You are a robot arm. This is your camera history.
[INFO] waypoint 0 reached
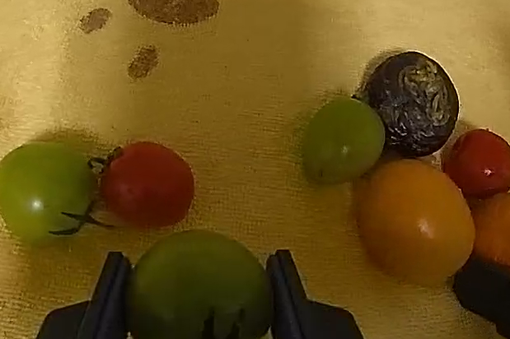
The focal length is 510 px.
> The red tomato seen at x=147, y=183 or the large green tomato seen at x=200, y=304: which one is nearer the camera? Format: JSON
{"answer": "large green tomato"}
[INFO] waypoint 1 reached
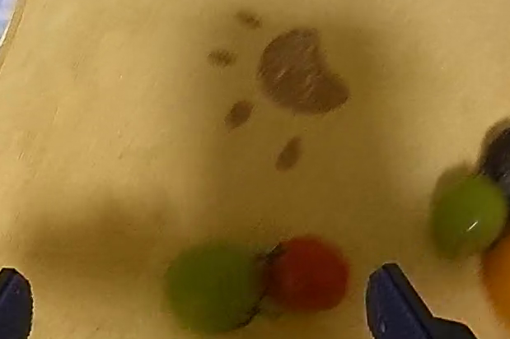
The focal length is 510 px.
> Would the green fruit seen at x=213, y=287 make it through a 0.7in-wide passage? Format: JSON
{"answer": false}
